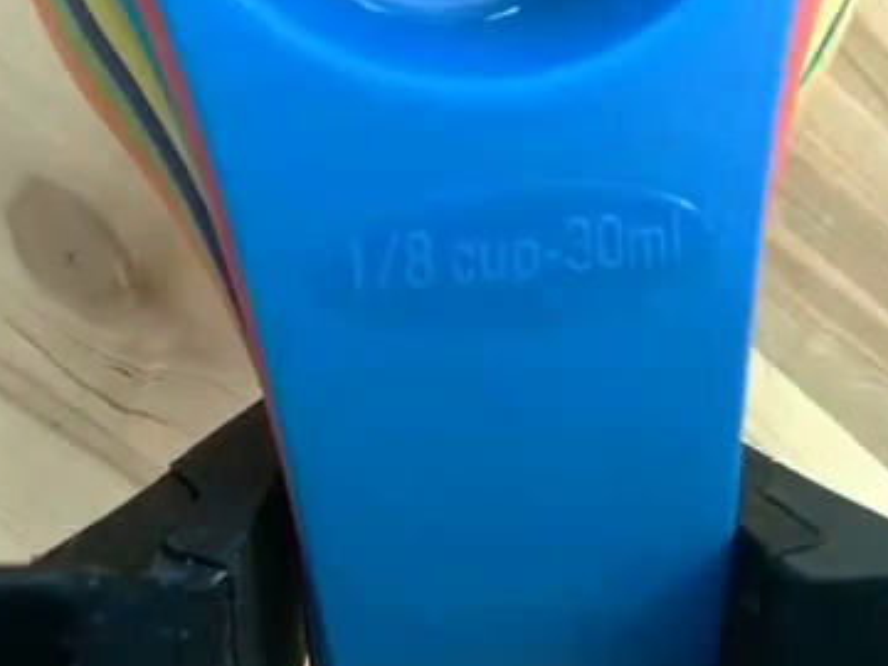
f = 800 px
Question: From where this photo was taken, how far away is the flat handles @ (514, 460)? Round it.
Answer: ~0.06 meters

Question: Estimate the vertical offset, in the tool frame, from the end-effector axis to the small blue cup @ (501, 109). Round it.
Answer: Up 0.05 meters

